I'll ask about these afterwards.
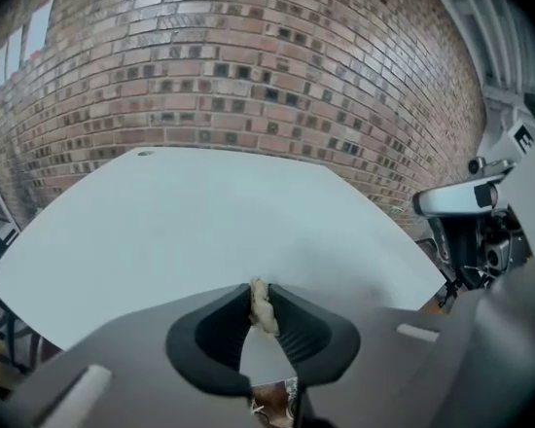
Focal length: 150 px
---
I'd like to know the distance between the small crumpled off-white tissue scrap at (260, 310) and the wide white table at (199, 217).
around 16.0 cm
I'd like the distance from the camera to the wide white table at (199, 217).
around 20.5 cm
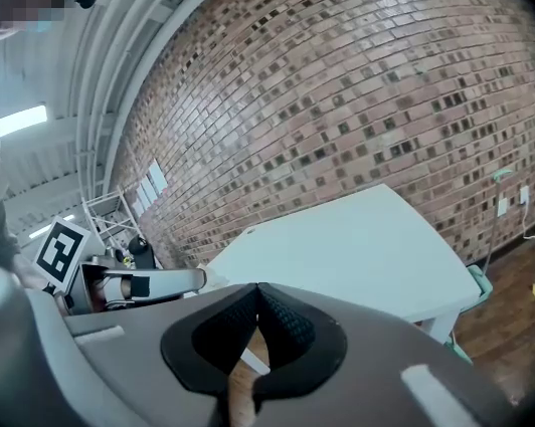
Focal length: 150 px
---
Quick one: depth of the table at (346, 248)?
around 34.8 cm
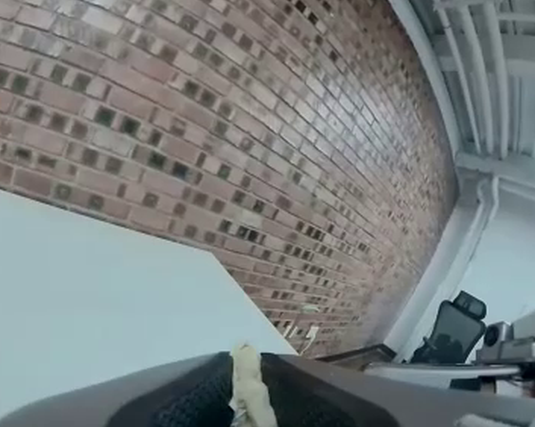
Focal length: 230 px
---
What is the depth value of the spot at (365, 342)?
around 213.2 cm
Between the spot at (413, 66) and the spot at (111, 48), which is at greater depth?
the spot at (413, 66)
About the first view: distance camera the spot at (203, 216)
around 20.9 cm
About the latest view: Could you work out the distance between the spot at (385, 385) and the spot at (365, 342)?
around 265.1 cm
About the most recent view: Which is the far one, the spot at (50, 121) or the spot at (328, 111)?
the spot at (328, 111)
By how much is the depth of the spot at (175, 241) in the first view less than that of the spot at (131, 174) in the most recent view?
43.9 cm
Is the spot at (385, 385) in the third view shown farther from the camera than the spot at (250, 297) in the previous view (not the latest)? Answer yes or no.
no
